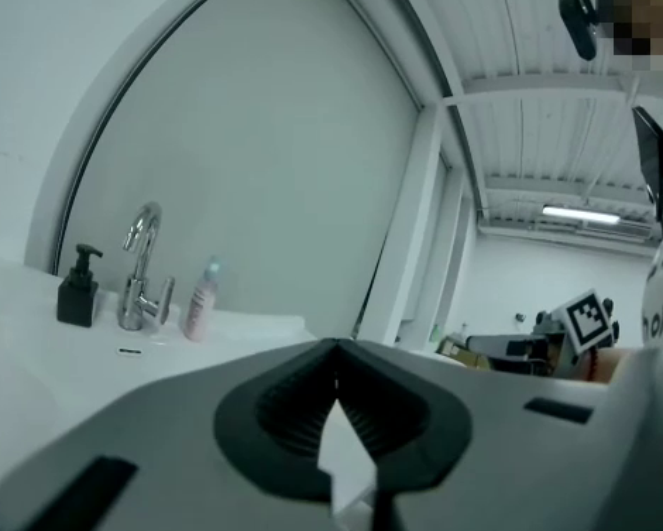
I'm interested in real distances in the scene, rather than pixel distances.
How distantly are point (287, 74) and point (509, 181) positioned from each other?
125.71 inches

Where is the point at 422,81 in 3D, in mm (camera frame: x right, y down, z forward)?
(721, -1434, 1222)

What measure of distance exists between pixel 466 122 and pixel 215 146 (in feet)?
7.21

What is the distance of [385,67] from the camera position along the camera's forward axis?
3.462 feet

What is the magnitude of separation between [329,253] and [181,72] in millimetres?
977

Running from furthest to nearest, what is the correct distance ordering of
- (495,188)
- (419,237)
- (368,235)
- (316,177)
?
(495,188) → (419,237) → (368,235) → (316,177)

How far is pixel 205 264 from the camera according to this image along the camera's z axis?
674 mm

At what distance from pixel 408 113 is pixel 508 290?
11.600 feet

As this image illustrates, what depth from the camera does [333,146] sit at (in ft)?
3.07

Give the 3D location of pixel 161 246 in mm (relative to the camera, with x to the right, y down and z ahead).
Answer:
(-522, -45, 556)

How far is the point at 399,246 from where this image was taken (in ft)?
4.74

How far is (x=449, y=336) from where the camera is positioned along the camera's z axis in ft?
8.70

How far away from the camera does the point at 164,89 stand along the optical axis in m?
0.41

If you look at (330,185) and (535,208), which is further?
(535,208)

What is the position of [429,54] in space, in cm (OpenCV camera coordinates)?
(78.2, -165.1, 110.3)

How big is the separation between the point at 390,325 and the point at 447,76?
198.2 cm

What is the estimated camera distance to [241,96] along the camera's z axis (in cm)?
57.7

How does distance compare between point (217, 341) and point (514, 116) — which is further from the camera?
point (514, 116)

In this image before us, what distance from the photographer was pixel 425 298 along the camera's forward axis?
220.0cm

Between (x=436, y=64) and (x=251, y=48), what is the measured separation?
62.95 inches

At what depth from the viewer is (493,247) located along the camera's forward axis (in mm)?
3404

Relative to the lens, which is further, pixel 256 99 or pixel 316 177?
pixel 316 177

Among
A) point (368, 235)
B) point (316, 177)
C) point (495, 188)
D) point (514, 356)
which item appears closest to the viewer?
point (514, 356)
